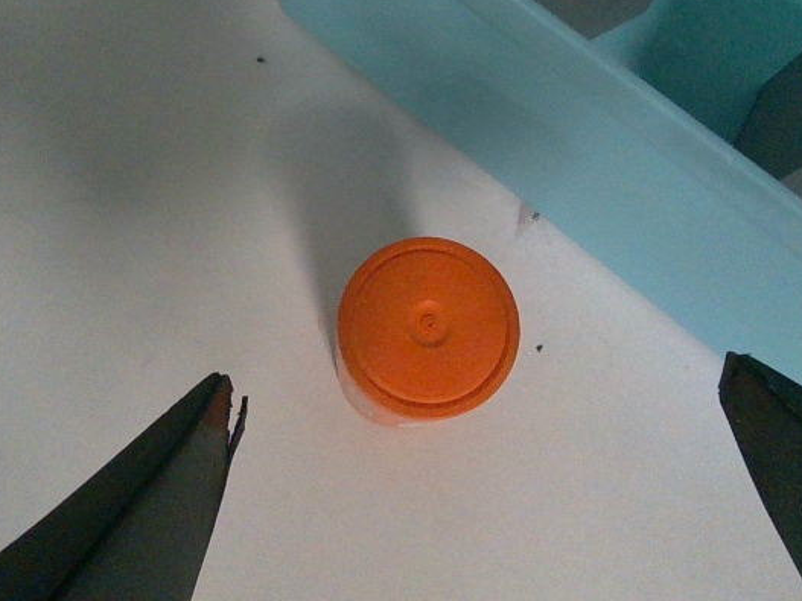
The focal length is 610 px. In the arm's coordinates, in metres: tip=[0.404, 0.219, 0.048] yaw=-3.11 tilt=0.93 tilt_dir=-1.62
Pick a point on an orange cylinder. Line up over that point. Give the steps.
Orange cylinder: at (426, 329)
Spot straight below the gripper: (411, 415)
Gap right in the image ≈ 0.004 m
Gap up in the image ≈ 0.021 m
Image right, in the arm's axes = (cos(yaw), sin(yaw)) = (cos(-3.11), sin(-3.11)) = (-1.000, -0.032)
Image up, in the arm's axes = (-sin(yaw), cos(yaw)) = (0.032, -1.000)
Move = gap right * image right + gap up * image up = 0.004 * (-1.000, -0.032) + 0.021 * (0.032, -1.000) = (-0.003, -0.021) m
Target = tip + move = (0.404, 0.219) + (-0.003, -0.021) = (0.401, 0.198) m
Distance to move = sqrt((-0.003)^2 + (-0.021)^2) = 0.021 m
Already lined up (within 0.02 m)? 0.021 >= 0.02, so no
